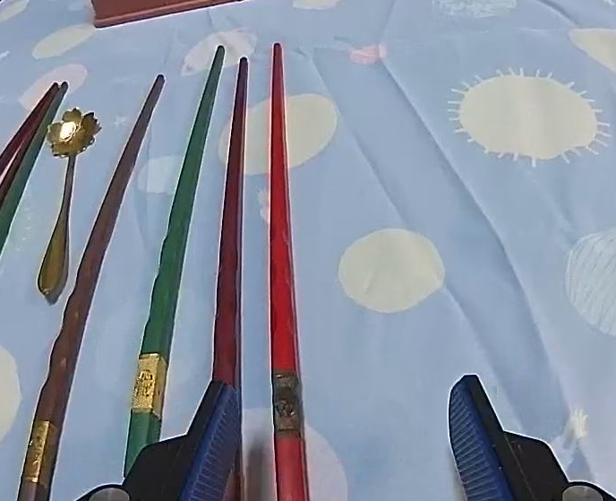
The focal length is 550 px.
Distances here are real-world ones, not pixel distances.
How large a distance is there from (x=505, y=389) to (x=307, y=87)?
17.2cm

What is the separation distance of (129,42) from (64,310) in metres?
0.220

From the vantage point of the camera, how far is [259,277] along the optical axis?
18.1 cm

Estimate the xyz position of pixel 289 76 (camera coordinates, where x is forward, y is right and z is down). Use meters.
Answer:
(0.266, -0.010, -0.086)

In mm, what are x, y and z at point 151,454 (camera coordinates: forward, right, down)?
(91, -28, 36)

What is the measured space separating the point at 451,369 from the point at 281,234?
0.253 ft

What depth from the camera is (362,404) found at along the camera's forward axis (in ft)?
0.474

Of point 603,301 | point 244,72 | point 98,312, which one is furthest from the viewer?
point 244,72

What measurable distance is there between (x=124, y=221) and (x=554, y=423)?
0.554ft

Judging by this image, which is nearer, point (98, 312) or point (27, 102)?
point (98, 312)

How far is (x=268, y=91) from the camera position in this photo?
259mm

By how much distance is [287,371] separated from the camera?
154 mm

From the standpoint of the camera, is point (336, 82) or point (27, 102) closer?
point (336, 82)

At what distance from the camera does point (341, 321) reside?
0.164 meters

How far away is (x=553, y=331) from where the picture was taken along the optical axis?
5.84 inches

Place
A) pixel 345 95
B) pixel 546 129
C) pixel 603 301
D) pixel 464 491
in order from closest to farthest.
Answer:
pixel 464 491, pixel 603 301, pixel 546 129, pixel 345 95

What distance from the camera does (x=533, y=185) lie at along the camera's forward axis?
0.190 metres

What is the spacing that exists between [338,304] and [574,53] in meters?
0.190

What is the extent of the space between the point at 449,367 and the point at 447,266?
3.7cm

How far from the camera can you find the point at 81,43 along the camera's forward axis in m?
0.355

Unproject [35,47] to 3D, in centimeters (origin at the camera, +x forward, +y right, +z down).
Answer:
(37.5, -21.3, -15.7)

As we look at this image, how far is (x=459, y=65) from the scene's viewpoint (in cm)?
25.1

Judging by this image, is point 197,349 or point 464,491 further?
point 197,349
